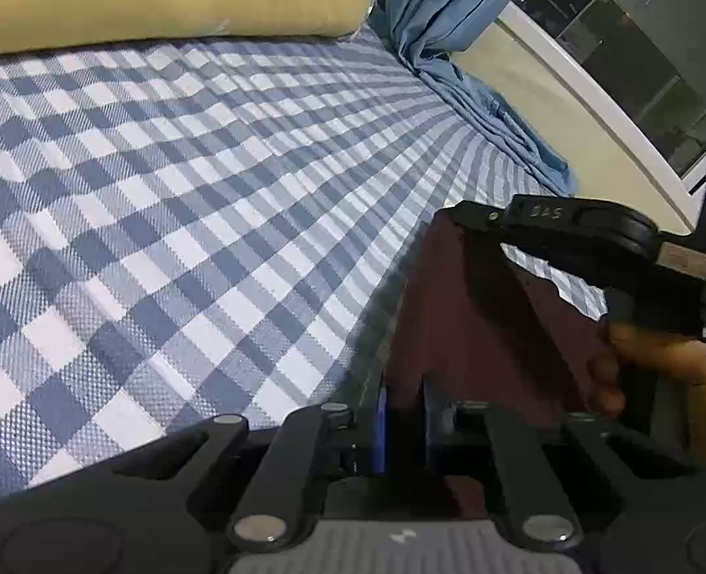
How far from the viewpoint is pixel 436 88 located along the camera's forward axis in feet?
3.277

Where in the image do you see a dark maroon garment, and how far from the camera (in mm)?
(477, 324), 247 mm

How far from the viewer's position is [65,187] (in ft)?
0.470

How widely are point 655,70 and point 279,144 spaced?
1.362 metres

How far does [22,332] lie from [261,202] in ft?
0.457

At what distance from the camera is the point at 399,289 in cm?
26.1

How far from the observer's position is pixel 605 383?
237 millimetres

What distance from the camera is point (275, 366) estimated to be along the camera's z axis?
159 mm

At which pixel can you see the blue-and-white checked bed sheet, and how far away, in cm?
[135, 205], 16.4 cm

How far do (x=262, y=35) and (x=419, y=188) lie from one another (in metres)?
0.219

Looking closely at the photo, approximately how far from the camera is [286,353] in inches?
6.59

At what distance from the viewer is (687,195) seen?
1165 mm

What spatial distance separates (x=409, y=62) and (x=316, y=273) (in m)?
0.942

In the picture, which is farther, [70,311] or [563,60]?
[563,60]

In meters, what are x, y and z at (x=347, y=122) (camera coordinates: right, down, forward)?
(-0.006, -0.143, 0.411)

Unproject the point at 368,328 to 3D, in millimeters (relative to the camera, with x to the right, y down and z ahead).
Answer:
(7, 18, 214)

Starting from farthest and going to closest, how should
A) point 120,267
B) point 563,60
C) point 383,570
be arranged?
point 563,60 → point 120,267 → point 383,570

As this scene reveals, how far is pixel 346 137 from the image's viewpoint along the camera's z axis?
0.385 metres

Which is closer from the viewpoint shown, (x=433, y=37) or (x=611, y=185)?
(x=433, y=37)
